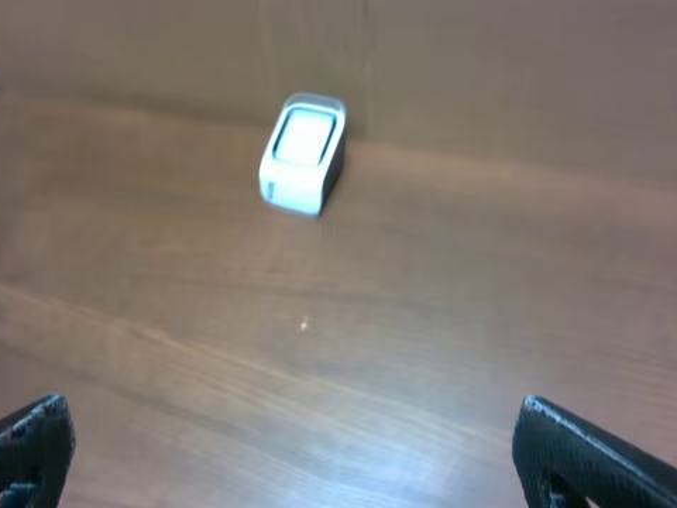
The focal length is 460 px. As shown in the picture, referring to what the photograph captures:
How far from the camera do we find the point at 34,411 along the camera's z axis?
78 millimetres

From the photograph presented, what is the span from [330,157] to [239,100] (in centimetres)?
24.1

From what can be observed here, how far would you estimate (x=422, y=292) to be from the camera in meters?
0.538

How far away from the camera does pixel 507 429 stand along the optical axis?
447mm

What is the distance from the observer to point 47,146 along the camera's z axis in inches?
29.15

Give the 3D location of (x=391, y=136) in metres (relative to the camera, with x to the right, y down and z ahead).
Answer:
(0.077, -0.175, 0.690)

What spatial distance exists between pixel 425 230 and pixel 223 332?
278 mm

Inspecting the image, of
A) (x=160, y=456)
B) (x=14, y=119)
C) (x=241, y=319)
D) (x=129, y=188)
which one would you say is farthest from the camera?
(x=14, y=119)

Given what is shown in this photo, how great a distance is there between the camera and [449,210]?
60.8 cm

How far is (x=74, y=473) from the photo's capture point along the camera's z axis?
431mm

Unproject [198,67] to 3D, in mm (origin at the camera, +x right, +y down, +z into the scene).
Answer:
(-219, -292, 691)

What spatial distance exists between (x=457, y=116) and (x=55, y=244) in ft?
1.923

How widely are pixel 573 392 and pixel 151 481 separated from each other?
1.369 feet

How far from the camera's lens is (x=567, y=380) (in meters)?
0.473

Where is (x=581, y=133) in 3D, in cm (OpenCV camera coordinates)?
(30.3, -15.1, 60.3)

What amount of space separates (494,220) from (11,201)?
0.712 m

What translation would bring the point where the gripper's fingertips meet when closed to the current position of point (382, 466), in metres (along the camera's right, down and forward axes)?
(0.051, 0.163, 0.337)

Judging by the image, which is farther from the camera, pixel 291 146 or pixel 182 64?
pixel 182 64

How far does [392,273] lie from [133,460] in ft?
1.138

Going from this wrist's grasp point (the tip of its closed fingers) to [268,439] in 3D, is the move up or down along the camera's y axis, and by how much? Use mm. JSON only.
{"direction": "down", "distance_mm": 149}

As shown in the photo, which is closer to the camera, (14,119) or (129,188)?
(129,188)

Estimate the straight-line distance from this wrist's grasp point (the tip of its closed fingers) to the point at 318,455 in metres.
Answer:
0.378

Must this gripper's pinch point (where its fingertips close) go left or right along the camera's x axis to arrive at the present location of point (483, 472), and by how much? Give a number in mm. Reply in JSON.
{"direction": "right", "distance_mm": 139}

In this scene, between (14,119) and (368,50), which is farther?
(14,119)

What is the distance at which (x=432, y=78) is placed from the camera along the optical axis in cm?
59.9

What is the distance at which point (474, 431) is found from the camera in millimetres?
447

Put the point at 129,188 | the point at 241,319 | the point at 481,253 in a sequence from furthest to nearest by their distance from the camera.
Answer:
the point at 129,188, the point at 481,253, the point at 241,319
